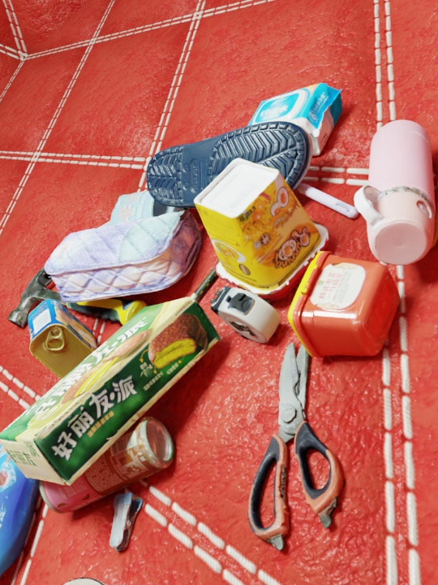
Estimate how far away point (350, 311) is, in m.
0.668
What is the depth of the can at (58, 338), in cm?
98.5
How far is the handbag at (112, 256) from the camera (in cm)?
101.7
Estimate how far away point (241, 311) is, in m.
0.785
